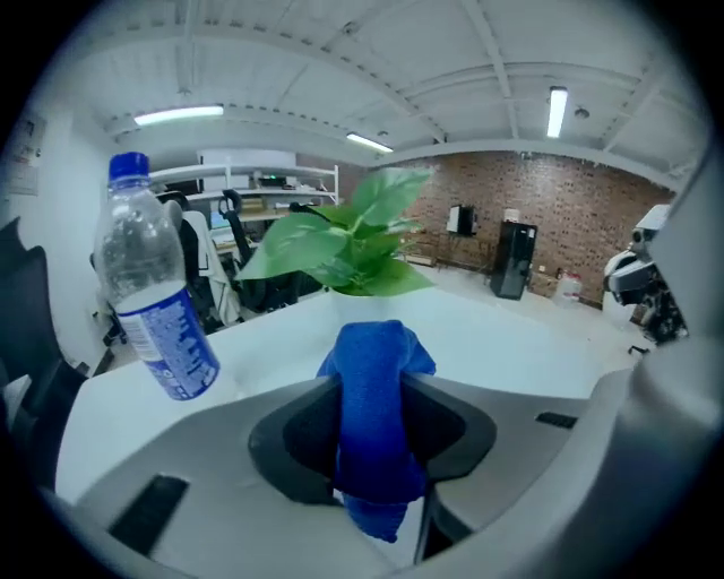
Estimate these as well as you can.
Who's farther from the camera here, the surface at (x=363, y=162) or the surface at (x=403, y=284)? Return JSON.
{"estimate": "surface at (x=363, y=162)"}

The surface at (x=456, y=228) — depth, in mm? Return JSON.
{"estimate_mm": 2356}

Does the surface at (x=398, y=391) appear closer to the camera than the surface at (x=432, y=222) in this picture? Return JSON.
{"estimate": true}

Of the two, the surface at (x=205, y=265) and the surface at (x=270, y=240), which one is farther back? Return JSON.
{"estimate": "surface at (x=205, y=265)"}

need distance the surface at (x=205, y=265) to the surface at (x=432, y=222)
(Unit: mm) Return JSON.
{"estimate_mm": 3978}

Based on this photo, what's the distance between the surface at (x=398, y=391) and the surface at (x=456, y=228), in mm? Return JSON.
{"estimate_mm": 2826}

